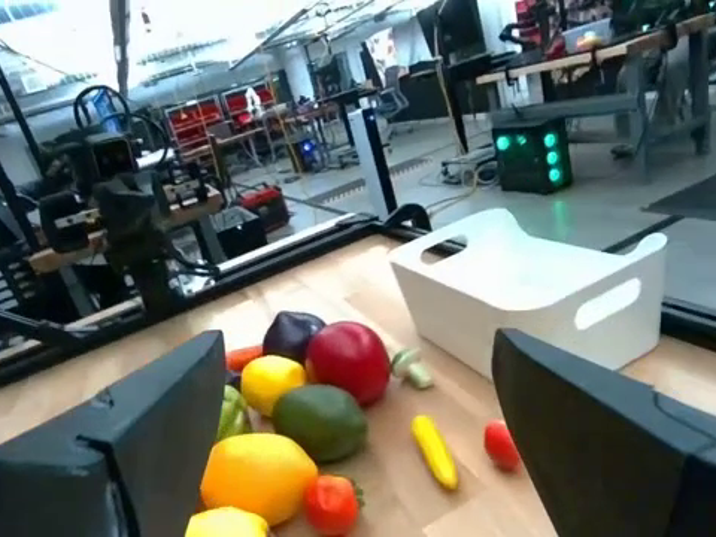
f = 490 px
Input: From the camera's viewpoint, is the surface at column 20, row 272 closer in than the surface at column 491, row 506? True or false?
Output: False
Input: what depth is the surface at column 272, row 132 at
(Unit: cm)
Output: 497
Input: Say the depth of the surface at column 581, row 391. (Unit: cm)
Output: 8
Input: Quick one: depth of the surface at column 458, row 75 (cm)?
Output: 396
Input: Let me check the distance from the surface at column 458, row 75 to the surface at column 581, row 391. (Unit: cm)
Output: 425
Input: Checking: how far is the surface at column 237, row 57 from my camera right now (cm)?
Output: 472
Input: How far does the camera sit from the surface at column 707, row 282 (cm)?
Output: 207
